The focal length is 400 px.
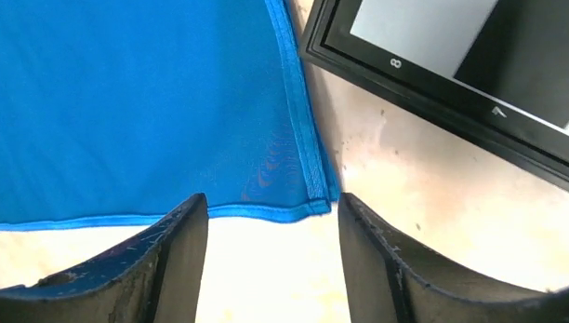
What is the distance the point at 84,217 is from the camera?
0.993 ft

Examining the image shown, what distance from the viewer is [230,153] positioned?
0.207 meters

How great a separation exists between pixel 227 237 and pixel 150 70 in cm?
10.5

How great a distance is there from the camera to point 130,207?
0.269 m

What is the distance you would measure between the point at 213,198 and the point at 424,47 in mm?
143

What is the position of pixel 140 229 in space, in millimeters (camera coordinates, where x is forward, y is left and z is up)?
(278, 99, -47)

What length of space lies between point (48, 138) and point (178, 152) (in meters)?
0.120

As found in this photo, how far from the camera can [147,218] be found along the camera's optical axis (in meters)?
0.263

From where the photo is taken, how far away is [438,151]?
0.159 m

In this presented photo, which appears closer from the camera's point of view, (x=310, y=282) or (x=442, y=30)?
(x=442, y=30)

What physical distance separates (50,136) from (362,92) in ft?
0.740

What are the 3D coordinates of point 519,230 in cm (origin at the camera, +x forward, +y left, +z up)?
(15.8, -9.2, -2.7)

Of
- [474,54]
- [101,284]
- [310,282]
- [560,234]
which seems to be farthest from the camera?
[310,282]

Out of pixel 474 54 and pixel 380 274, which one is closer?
pixel 380 274

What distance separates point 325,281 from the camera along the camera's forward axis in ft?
0.719

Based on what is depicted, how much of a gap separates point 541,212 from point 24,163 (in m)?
0.339

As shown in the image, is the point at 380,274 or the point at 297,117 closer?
the point at 380,274

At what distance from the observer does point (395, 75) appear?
13.4cm

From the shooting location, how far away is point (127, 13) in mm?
198

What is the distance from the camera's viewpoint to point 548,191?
14.7 centimetres

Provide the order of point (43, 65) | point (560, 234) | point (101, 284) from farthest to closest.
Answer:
1. point (43, 65)
2. point (560, 234)
3. point (101, 284)

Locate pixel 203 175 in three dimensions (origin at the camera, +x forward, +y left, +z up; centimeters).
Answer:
(22.3, 4.5, -0.8)

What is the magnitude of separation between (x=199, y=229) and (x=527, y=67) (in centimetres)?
11.1
